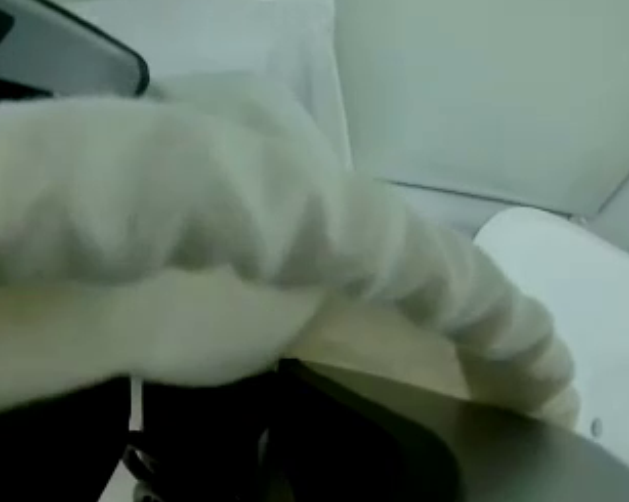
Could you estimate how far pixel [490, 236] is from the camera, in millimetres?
approx. 385mm
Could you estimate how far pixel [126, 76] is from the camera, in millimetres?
approx. 98mm
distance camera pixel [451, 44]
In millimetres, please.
approx. 438mm
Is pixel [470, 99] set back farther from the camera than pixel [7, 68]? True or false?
true
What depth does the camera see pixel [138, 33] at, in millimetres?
approx. 263mm
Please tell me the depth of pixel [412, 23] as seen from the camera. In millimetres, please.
approx. 411mm
